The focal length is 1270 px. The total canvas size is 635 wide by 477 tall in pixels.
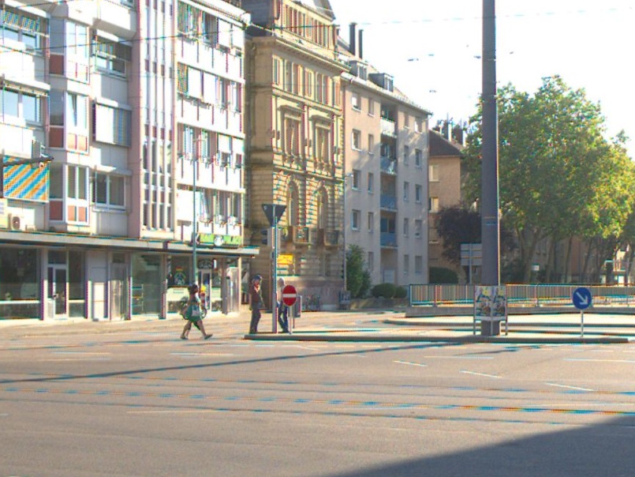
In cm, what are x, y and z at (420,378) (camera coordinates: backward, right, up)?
(-2103, 171, -221)

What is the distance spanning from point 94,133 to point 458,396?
43.5 meters

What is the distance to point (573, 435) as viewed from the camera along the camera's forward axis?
41.6 ft

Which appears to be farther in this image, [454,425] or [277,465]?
[454,425]

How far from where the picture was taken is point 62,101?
56.3m

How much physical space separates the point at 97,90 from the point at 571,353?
36749 millimetres

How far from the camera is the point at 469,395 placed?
1805 centimetres

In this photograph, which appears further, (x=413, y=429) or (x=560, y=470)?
(x=413, y=429)

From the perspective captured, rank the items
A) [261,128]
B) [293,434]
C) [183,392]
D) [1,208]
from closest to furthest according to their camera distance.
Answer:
1. [293,434]
2. [183,392]
3. [1,208]
4. [261,128]

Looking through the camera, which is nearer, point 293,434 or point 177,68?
point 293,434

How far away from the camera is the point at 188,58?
67422 millimetres

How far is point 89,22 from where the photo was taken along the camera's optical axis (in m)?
57.9

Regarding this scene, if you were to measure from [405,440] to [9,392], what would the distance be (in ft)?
27.7

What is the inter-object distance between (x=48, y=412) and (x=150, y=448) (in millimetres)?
4227

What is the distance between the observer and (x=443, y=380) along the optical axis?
68.0ft

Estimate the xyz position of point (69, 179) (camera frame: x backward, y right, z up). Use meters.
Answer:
(-56.53, -10.82, 2.44)

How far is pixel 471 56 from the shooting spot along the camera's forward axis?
33.8 m

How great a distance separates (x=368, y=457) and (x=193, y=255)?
53466 millimetres

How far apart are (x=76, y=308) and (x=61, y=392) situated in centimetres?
4122

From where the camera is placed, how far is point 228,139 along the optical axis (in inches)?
2796

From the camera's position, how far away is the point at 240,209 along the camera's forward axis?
7276 centimetres

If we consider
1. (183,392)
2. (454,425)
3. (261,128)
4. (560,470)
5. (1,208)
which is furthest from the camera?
(261,128)

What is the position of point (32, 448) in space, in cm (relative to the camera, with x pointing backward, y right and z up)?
(-1193, -263, -186)
